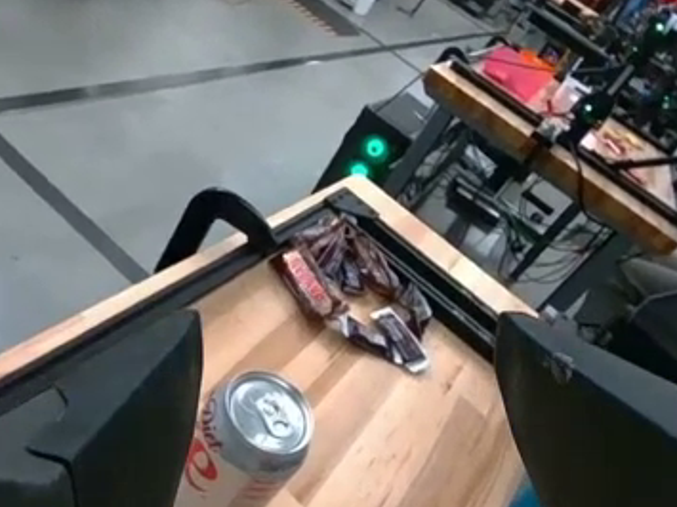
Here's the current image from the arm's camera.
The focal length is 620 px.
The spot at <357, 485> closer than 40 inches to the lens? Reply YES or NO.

YES

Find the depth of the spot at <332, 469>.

approx. 50.0 centimeters

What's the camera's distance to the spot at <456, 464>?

approx. 57.7 centimeters

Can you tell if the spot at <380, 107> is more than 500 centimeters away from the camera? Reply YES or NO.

NO

